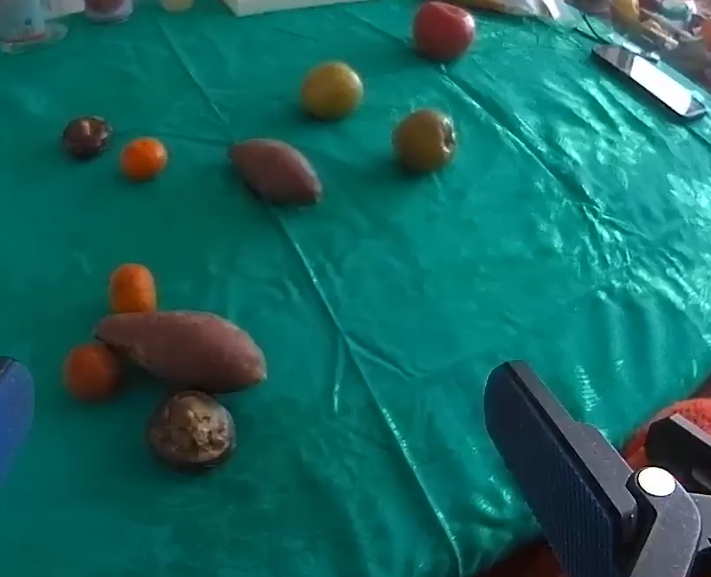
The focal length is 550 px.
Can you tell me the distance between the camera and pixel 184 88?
1.548ft

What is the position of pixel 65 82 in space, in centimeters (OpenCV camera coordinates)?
(-28.8, -20.4, 46.5)

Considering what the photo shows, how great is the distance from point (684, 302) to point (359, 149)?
0.947 ft

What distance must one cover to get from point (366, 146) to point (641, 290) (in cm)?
24.7

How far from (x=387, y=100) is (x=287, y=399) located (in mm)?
314

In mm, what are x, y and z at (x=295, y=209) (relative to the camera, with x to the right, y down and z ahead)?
(-42, -56, 382)

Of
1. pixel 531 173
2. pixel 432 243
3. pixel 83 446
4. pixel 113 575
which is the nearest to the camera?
pixel 113 575

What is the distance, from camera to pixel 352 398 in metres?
0.293

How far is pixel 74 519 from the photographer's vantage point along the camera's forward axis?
0.225 meters

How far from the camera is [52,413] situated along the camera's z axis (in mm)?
258

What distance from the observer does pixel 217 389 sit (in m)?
0.268

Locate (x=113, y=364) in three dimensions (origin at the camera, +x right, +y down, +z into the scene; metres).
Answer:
(-0.123, 0.042, 0.263)

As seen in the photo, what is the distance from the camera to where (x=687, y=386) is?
32.3 cm

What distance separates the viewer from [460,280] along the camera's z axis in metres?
0.356

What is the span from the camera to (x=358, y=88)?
44.6cm

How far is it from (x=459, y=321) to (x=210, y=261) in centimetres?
16.1

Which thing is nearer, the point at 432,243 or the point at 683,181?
the point at 432,243

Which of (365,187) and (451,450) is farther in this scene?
(365,187)

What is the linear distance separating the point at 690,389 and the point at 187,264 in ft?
1.154

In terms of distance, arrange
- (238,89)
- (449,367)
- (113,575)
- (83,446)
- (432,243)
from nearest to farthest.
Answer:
(113,575)
(83,446)
(449,367)
(432,243)
(238,89)

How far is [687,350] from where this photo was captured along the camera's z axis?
13.23 inches

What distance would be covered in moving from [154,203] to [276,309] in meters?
0.129

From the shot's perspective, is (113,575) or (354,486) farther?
(354,486)
